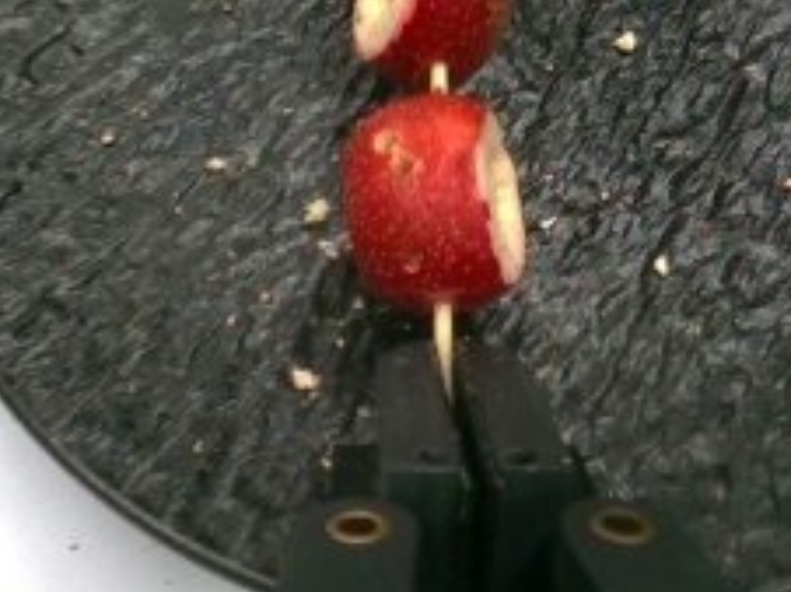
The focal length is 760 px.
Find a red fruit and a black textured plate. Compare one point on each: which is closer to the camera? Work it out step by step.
Red fruit: pixel (432, 204), depth ≈ 9.1 cm
Black textured plate: pixel (785, 383), depth ≈ 12.4 cm
Comparison: 9.1 < 12.4
Closer to the camera: red fruit
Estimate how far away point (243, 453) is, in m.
0.115
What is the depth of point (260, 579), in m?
0.105
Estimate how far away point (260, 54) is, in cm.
14.3
